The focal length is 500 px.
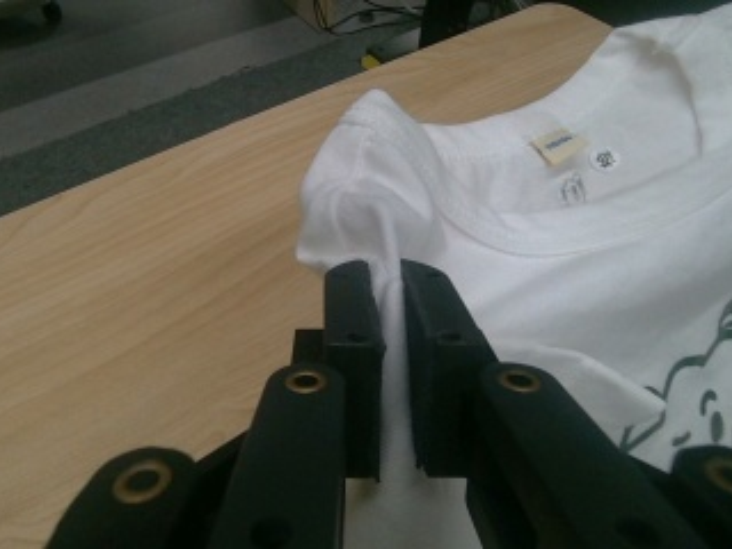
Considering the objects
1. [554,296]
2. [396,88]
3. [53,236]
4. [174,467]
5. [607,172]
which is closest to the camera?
[174,467]

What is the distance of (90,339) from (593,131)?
0.765ft

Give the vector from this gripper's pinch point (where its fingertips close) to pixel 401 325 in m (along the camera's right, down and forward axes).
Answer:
(0.005, 0.002, -0.019)

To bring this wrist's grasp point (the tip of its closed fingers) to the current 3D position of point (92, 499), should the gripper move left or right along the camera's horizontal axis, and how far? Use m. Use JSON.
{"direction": "left", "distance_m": 0.031}

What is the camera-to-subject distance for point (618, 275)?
5.25 inches

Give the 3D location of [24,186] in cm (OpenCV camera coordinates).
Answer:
(-79.7, -20.5, 109.3)

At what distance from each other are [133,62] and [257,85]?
389 mm

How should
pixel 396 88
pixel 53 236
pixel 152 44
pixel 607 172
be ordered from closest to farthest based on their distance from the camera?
pixel 607 172, pixel 53 236, pixel 396 88, pixel 152 44

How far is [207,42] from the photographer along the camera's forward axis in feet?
4.81

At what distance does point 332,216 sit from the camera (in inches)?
4.04

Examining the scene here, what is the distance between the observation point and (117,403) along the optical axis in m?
0.21

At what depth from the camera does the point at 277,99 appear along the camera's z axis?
131.6cm

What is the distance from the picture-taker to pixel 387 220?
0.332ft

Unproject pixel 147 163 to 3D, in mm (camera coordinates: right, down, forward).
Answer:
(-137, -69, 301)

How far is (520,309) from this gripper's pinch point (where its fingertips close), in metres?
0.03

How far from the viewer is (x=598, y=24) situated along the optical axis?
417 mm

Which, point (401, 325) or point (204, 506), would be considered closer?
point (204, 506)

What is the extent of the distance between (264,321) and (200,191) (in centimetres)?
10.0

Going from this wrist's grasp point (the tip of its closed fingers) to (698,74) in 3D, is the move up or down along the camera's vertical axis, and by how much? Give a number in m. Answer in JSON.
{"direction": "up", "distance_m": 0.079}

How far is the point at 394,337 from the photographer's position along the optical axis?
0.312 ft

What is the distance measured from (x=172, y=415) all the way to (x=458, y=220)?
0.15 m

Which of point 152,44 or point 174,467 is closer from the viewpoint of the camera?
point 174,467

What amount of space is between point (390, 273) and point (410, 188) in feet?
0.08

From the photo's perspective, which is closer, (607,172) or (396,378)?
(396,378)

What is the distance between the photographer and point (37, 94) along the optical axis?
50.86 inches

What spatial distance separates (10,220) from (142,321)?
0.11 meters

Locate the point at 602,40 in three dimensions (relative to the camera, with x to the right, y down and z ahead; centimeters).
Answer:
(18.5, -18.4, 40.1)
